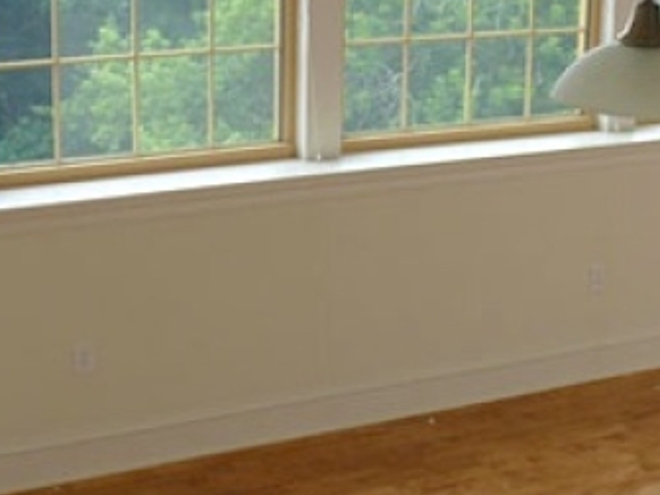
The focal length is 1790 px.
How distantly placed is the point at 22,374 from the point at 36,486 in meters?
0.36

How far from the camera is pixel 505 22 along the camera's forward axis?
20.4ft

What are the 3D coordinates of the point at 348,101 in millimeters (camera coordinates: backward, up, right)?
(-5965, 488, 62)

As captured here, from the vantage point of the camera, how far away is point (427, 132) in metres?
6.12

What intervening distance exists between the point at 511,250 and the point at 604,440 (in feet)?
2.43

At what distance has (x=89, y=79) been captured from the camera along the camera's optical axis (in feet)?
18.0

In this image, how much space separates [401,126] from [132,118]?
100 cm

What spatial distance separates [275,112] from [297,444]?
108cm

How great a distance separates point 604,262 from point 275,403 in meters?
1.38

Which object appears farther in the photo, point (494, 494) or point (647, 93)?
point (494, 494)

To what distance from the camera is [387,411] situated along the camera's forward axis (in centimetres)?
604

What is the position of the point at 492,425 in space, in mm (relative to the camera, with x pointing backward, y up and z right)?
(-6026, -600, 547)

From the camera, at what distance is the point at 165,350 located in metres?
5.59

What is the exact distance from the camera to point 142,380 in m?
5.57

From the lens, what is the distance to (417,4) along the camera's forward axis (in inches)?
237

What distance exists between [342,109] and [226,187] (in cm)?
57

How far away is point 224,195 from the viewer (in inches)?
219

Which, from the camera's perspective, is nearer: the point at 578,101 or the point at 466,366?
the point at 578,101

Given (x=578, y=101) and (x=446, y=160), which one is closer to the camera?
(x=578, y=101)

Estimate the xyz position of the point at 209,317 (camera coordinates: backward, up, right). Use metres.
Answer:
(-5.64, -0.22, -0.38)

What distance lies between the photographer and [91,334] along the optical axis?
5.46m
